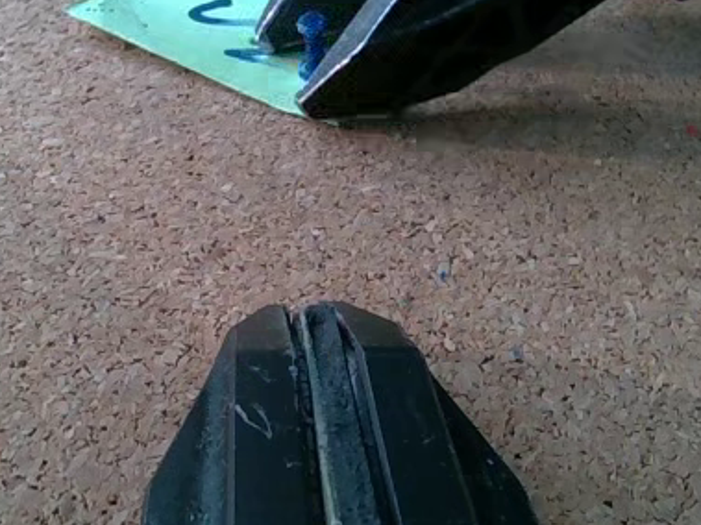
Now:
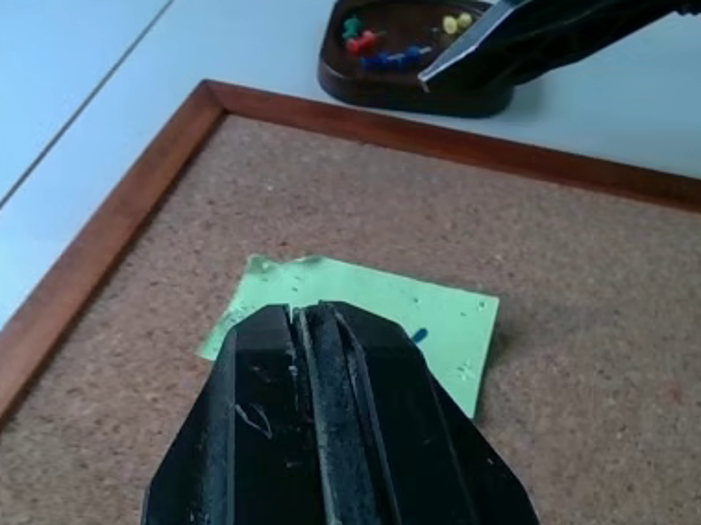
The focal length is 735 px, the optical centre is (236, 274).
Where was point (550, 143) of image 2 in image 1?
out of view
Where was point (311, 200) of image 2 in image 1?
out of view
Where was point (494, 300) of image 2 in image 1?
hidden
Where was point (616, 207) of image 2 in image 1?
out of view
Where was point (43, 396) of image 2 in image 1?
out of view
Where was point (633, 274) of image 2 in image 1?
[679, 16]
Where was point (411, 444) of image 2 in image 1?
on the gripper
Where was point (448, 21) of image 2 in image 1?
out of view
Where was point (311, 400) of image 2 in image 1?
on the gripper
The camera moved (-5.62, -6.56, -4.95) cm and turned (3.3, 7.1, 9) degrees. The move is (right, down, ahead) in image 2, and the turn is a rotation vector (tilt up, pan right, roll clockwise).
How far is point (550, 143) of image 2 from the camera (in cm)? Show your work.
In image 1: out of view, so can't triangulate
Depth: about 30.1 cm
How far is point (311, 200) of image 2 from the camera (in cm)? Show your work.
In image 1: out of view, so can't triangulate
Depth: about 26.7 cm
